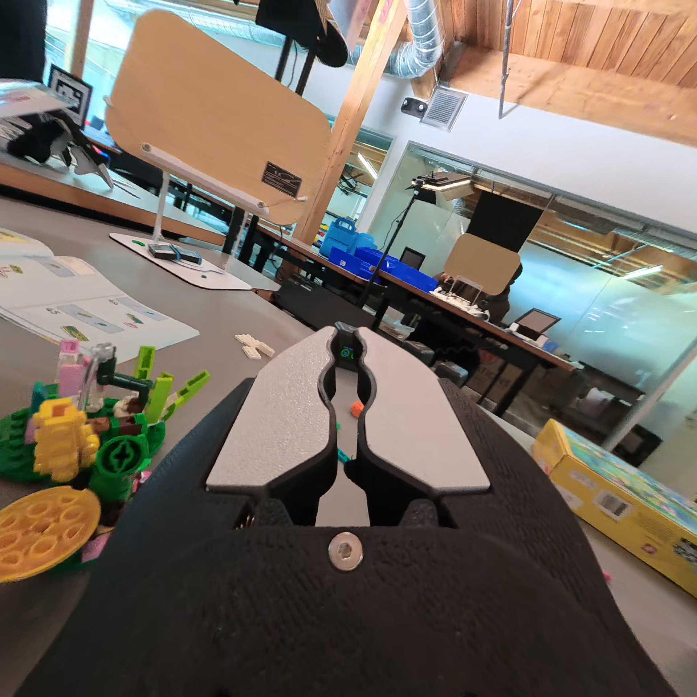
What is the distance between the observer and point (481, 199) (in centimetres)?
143.6

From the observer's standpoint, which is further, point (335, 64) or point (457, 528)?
point (335, 64)

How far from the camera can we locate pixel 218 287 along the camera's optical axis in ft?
1.76

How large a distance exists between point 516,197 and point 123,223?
4112 millimetres

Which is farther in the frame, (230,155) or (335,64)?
(335,64)

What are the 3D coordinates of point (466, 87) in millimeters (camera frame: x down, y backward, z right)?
(-3022, -3388, 1365)

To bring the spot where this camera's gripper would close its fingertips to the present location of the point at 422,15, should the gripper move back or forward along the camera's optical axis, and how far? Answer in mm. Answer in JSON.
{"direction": "forward", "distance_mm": 2090}

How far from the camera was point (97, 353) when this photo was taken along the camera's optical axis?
14.9 cm

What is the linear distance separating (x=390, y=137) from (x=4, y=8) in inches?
136.02

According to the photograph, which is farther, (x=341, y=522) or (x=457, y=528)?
(x=341, y=522)

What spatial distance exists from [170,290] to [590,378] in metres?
4.23

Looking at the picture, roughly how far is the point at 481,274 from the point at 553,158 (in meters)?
2.71

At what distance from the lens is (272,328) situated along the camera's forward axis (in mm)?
481

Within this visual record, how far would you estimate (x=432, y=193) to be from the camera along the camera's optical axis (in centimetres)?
160.1

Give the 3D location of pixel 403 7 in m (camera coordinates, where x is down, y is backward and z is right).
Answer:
(-2.873, -2.461, 0.466)

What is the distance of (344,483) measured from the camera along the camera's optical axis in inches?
9.37

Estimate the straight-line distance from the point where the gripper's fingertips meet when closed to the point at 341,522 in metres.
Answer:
0.14

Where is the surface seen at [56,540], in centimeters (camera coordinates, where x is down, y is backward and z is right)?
(6.7, -10.2, -10.2)

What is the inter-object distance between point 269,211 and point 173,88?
233 mm

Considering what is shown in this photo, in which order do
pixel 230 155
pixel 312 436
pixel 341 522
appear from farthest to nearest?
pixel 230 155, pixel 341 522, pixel 312 436

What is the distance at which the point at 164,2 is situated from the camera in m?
3.94

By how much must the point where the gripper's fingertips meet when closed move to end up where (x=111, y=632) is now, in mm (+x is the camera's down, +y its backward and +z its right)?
(48, 103, -33)

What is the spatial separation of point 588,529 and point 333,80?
16.611 ft

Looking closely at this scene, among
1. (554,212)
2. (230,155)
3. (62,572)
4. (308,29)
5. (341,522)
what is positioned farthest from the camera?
(554,212)

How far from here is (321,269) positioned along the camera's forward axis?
2.07 metres

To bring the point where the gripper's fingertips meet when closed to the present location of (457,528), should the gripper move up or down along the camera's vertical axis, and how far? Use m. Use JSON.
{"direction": "down", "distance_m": 0.043}

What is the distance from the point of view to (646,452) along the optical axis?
3942 millimetres
